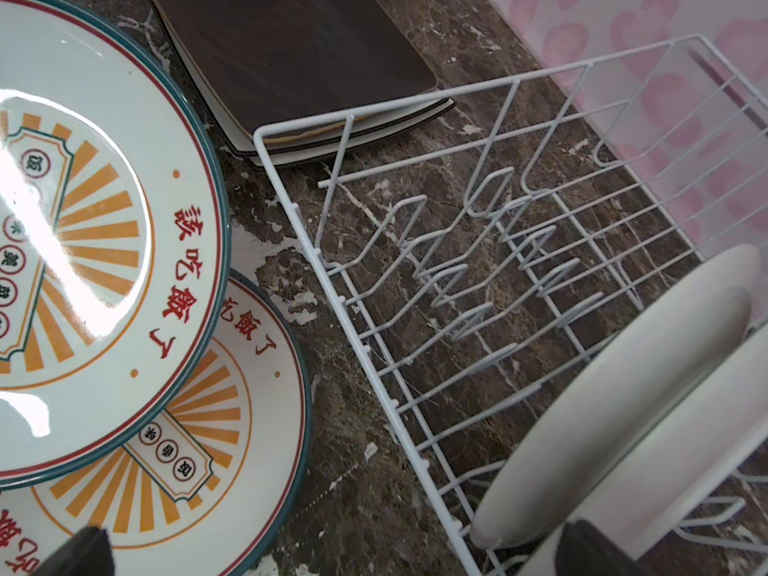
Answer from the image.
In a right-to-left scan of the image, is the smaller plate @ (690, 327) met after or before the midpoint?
Before.

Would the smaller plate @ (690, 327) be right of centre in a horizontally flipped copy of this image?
No.

